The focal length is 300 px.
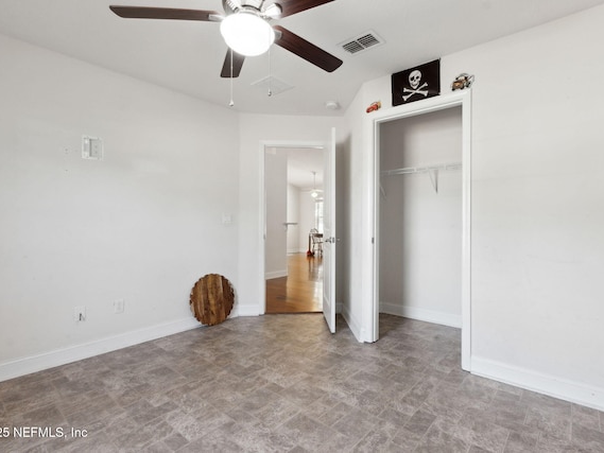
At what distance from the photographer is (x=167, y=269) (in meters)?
3.19

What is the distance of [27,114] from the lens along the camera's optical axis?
238 cm

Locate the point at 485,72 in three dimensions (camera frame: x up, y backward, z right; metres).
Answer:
(1.18, -2.26, 1.41)

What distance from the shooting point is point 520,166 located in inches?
83.4

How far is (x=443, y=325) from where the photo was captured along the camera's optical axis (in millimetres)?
3395

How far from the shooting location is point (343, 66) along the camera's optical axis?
2.62m

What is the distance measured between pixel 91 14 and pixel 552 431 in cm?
383

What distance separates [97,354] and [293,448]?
2090 millimetres

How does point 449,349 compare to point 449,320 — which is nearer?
point 449,349

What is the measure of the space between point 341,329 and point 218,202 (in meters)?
2.05

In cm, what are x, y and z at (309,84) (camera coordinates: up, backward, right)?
(140, -296, 8)

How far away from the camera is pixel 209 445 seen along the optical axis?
1587mm

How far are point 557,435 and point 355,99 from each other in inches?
124

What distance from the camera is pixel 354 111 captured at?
331cm

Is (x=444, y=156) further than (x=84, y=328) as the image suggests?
Yes

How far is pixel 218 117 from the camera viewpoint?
3.57 m

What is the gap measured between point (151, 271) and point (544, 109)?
3587 millimetres

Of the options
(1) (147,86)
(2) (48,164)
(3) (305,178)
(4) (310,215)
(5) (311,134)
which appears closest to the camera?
(2) (48,164)

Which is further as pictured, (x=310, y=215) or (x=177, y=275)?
(x=310, y=215)

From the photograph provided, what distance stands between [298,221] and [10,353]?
384 inches

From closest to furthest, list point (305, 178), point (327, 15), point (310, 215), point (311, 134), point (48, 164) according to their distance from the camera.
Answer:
point (327, 15)
point (48, 164)
point (311, 134)
point (305, 178)
point (310, 215)

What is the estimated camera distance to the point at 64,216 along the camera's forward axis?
8.34 ft

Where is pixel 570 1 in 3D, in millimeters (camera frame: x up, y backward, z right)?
(1396, -1813, 1666)
